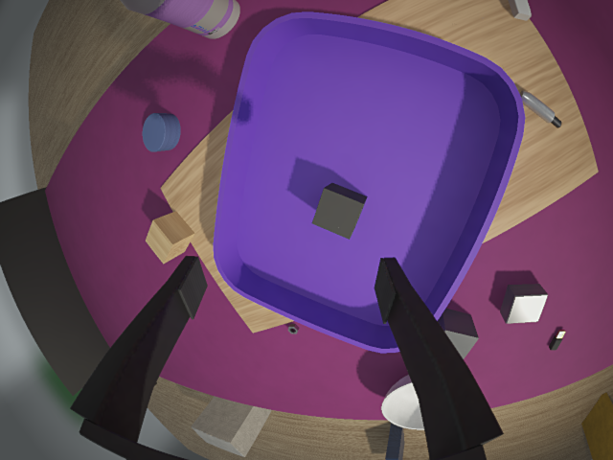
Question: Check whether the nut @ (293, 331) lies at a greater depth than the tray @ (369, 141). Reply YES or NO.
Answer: YES

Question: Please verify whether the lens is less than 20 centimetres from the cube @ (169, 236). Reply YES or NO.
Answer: NO

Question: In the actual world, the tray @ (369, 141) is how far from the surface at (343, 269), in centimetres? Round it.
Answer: 14 centimetres

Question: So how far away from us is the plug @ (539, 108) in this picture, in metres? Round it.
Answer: 0.14 metres

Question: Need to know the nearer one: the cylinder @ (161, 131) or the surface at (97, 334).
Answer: the cylinder @ (161, 131)

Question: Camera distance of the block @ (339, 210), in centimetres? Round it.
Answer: 22 centimetres

